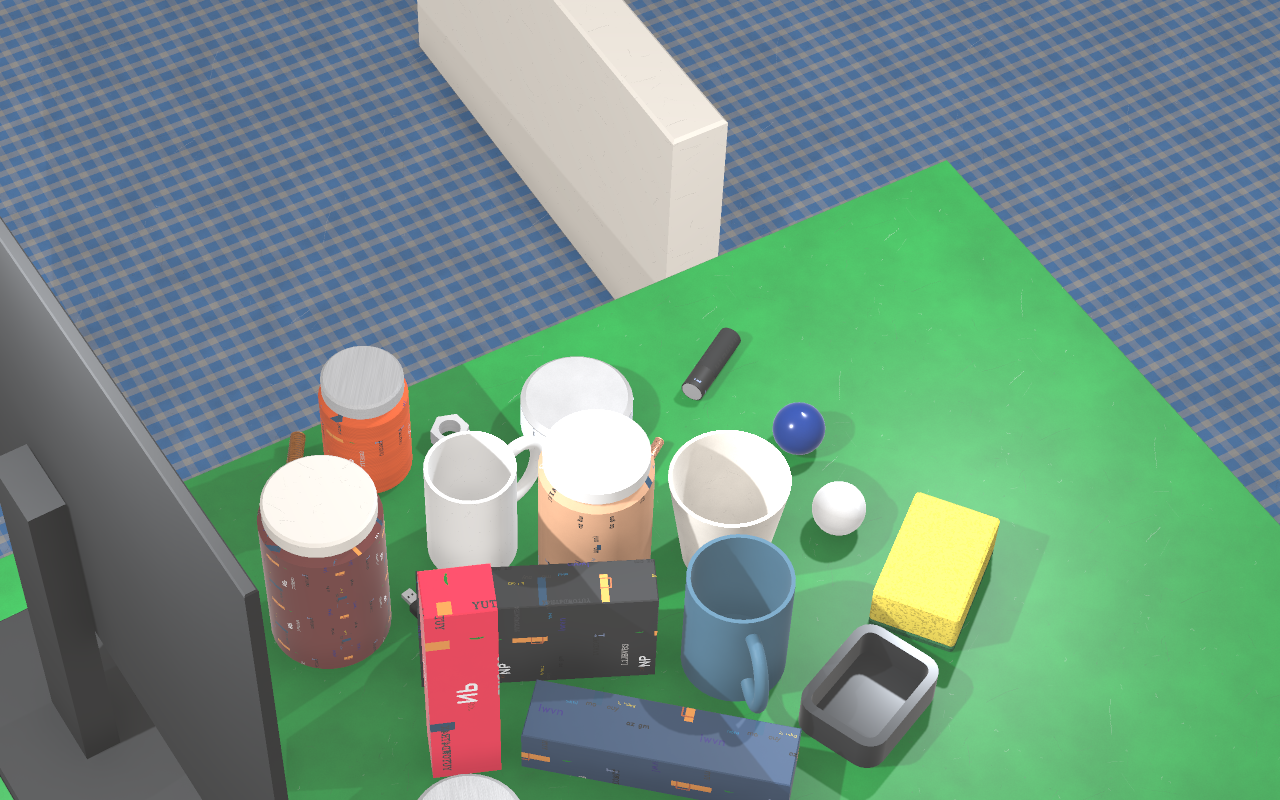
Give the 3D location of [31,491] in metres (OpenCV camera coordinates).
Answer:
(-0.370, 0.056, 1.614)

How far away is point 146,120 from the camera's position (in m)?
3.546

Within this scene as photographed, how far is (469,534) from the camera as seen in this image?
73.99 inches

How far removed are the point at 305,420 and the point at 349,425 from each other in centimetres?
133.8

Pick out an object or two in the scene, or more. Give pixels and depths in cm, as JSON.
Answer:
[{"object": "sponge", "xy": [934, 571], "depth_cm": 189.0}, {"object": "jar", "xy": [324, 561], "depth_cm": 177.1}]

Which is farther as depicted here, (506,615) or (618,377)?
(618,377)

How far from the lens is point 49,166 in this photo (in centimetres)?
348.6

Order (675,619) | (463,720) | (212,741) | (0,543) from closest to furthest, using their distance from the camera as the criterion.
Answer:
(212,741) → (463,720) → (675,619) → (0,543)

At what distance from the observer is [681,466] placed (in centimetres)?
189.9

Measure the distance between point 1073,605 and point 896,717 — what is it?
0.183 metres

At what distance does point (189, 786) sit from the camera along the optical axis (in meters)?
1.796

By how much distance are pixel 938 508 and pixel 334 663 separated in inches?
17.68

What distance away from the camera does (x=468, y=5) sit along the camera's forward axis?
3416mm

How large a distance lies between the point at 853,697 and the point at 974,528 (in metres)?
0.156

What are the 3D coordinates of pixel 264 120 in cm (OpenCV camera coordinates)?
(-50.3, -37.5, 355.2)

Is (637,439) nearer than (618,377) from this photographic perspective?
Yes

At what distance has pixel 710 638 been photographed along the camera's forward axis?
181.4 cm

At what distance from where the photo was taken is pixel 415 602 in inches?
74.66
